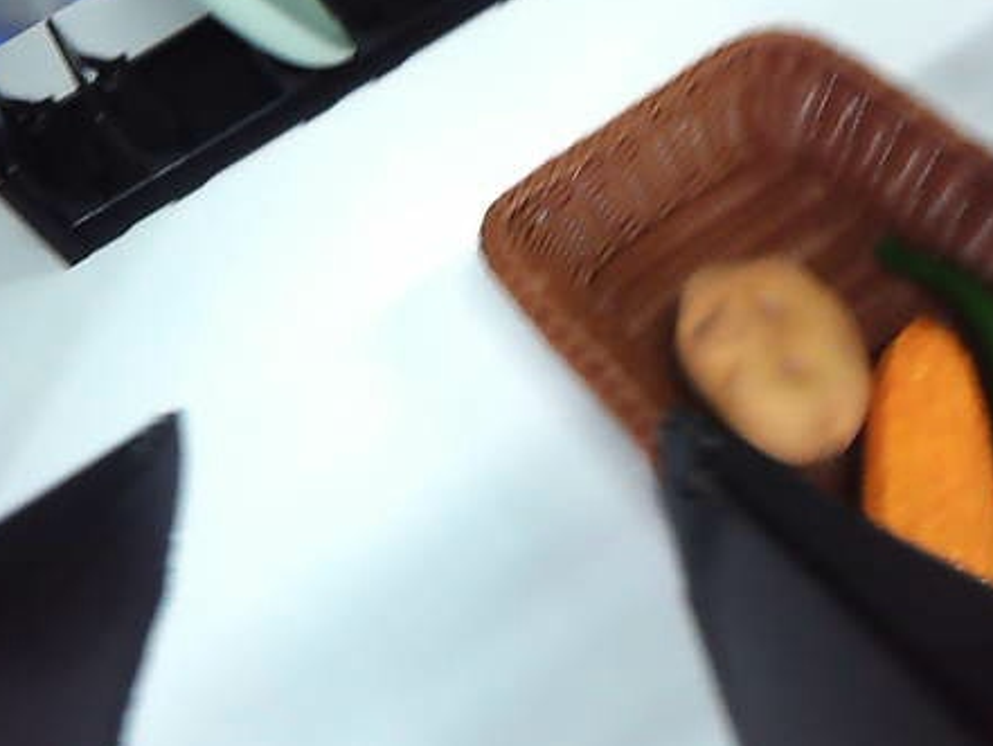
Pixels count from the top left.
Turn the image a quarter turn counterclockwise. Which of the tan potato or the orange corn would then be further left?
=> the tan potato
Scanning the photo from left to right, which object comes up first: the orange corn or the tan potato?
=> the tan potato
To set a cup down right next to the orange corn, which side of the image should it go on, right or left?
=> right
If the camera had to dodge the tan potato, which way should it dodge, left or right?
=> left
